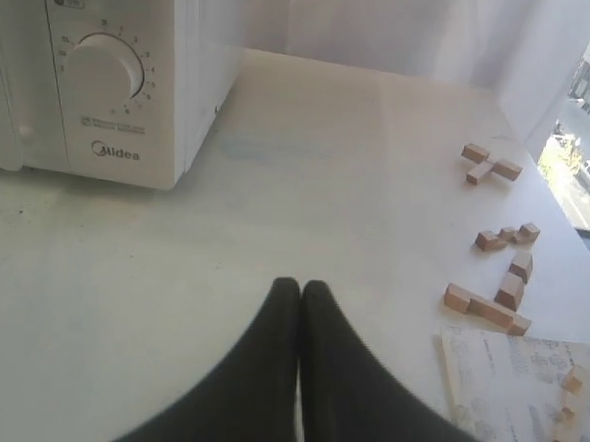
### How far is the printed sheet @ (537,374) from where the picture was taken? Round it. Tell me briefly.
I'd say 0.30 meters.

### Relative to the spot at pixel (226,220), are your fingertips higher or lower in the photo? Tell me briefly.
The fingertips are lower in the photo.

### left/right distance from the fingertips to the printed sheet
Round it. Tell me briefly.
Close to 0.15 meters right.

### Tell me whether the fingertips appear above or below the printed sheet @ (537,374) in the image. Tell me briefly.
In the image, the fingertips are above the printed sheet @ (537,374).

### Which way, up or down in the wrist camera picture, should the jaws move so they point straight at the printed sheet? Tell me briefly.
The answer is down.

